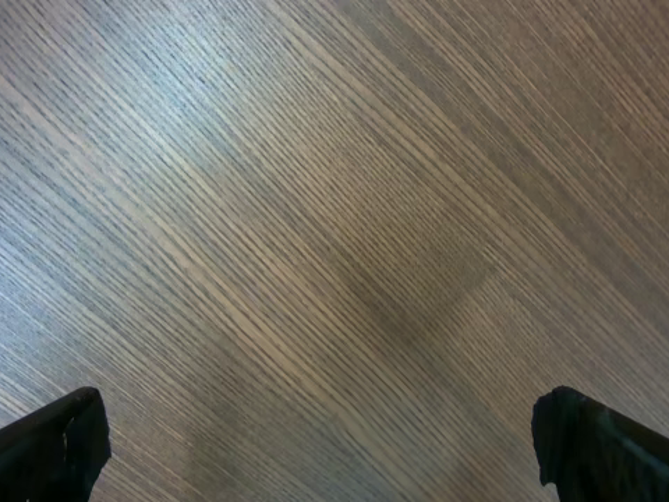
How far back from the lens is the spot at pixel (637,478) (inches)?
2.7 in.
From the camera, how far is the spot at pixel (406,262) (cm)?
19.4 cm.
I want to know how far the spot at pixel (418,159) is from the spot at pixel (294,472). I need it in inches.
5.7 in.
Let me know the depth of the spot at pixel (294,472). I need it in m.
0.197 m.
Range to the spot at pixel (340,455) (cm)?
19.9 cm.
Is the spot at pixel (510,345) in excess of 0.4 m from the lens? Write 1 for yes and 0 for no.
0
